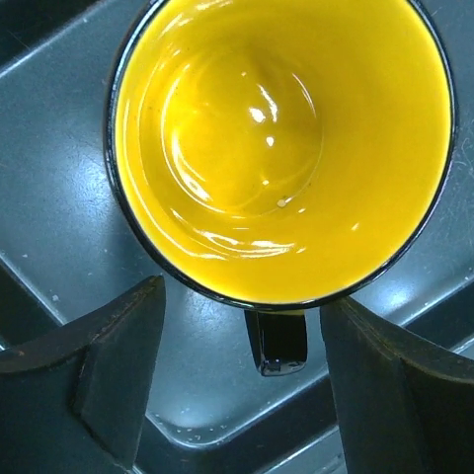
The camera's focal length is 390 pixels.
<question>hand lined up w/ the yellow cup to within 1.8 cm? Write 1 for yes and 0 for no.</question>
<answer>0</answer>
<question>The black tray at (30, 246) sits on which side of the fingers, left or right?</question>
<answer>left</answer>
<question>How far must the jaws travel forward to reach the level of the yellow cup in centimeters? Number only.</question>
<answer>5.0</answer>
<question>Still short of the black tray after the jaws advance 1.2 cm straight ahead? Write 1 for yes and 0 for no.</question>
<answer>1</answer>
